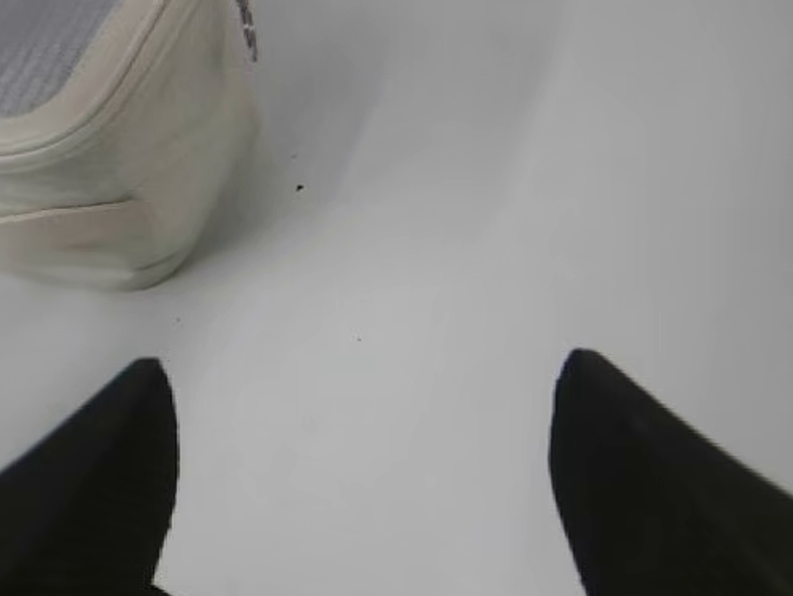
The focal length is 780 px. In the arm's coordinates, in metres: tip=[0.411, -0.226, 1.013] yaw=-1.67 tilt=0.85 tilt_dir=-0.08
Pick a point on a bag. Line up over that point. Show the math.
Bag: at (164, 142)
Going straight down, the gripper lands at: (372, 540)
Error right in the picture: about -0.076 m
Error up in the picture: about 0.135 m
Picture right, in the arm's axes = (cos(yaw), sin(yaw)) = (cos(-1.67), sin(-1.67)) = (-0.099, -0.995)
Picture up, in the arm's axes = (-sin(yaw), cos(yaw)) = (0.995, -0.099)
Move = error right * picture right + error up * picture up = -0.076 * (-0.099, -0.995) + 0.135 * (0.995, -0.099) = (0.142, 0.062) m
New position = tip + move = (0.411, -0.226) + (0.142, 0.062) = (0.553, -0.164) m
Length of the move = sqrt(0.142^2 + 0.062^2) = 0.155 m
Lined up already (within 0.02 m)? 0.155 >= 0.02, so no
